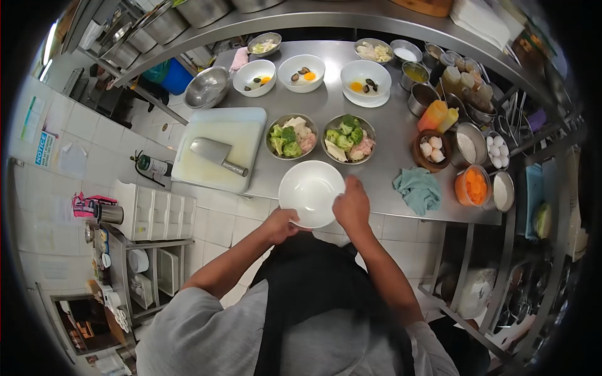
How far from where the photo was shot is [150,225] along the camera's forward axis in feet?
3.463

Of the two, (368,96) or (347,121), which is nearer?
(347,121)

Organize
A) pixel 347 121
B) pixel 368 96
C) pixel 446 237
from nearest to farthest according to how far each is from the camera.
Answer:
pixel 347 121
pixel 368 96
pixel 446 237

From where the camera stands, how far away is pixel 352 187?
0.468 metres

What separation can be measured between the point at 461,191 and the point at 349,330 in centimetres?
58.1

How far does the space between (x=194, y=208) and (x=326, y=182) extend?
57.51 inches

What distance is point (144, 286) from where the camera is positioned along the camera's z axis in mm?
911

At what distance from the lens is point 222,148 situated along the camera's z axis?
67.8 centimetres

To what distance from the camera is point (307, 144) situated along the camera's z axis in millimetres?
600

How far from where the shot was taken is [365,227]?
42.6cm

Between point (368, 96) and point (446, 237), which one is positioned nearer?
point (368, 96)

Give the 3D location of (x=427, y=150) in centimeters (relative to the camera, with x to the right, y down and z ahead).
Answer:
(41.9, -10.9, 52.5)

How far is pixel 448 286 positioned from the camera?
0.996 meters

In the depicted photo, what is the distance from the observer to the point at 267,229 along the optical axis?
0.460 m

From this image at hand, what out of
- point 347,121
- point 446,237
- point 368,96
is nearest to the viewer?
point 347,121

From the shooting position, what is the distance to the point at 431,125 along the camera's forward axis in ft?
1.690

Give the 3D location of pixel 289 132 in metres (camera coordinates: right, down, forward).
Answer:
(-0.033, -0.160, 0.587)

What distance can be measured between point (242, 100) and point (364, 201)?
2.226 feet

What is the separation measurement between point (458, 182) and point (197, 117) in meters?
1.081

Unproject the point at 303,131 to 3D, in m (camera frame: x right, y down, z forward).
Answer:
(0.012, -0.171, 0.621)

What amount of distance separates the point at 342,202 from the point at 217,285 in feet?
1.128

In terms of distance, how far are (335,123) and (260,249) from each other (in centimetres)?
46.0
